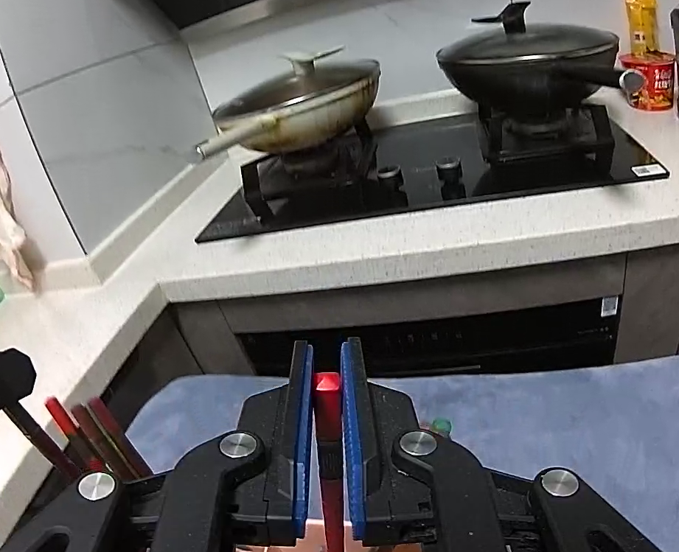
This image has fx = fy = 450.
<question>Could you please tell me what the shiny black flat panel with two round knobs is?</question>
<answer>It is a gas stove top with two burners, set into the countertop.</answer>
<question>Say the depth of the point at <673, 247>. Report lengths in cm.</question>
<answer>About 48.9 cm</answer>
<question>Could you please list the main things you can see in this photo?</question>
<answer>I can see two lidded pans on a black gas stove, a pale countertop, a red instant-food cup, a blue-grey cloth surface, some red sticks and a black gripper with blue pads.</answer>
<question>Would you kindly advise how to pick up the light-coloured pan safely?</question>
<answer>Please check that the burner is off and the pan is cool, then hold it firmly by its long handle and keep it level so the lid doesn't slide off.</answer>
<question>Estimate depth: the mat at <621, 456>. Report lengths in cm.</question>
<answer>About 31.3 cm</answer>
